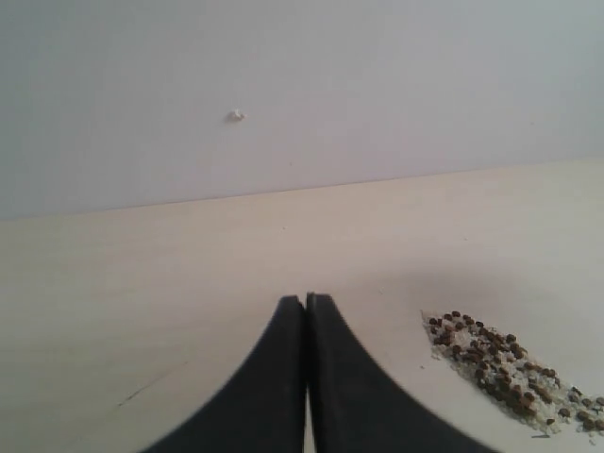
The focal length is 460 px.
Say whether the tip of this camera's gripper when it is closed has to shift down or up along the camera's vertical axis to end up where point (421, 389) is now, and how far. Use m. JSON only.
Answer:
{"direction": "down", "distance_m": 0.115}

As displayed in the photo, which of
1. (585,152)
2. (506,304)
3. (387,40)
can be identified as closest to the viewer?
(506,304)

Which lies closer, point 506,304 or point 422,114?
point 506,304

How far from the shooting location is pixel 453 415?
353 mm

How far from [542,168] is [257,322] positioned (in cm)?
65.1

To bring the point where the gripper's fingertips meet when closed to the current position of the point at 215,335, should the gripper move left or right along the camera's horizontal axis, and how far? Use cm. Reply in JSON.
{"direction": "left", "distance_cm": 7.9}

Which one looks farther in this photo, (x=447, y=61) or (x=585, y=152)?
(x=585, y=152)

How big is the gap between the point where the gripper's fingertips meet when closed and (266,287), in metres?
0.381

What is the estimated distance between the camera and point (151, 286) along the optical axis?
1.614ft

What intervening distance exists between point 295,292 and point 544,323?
0.244m

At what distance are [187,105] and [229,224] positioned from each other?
0.168 m

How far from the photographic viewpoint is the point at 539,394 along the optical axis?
1.227ft

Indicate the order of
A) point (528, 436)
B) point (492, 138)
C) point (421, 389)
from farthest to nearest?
point (492, 138), point (421, 389), point (528, 436)

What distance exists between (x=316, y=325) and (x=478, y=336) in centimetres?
38.2

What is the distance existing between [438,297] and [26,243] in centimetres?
48.4

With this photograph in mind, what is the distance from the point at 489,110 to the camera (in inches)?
30.86

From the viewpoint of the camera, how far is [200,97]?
2.043ft

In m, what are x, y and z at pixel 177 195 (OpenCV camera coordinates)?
(-0.178, -0.014, 0.676)

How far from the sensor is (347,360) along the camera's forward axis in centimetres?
8.4

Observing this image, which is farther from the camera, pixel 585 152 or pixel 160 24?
pixel 585 152

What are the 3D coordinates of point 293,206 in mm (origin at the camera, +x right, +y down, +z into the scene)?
(-9, 1, 679)

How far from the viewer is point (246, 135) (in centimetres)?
66.8

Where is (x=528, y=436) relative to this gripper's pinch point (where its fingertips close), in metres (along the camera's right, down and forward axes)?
(0.162, 0.134, 0.218)

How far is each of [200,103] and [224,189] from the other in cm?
13.4

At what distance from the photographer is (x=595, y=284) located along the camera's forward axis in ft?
1.691

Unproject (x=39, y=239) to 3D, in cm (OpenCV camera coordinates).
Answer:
(-32.1, 4.1, 57.7)

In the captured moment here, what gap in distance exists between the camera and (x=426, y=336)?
43.1 centimetres
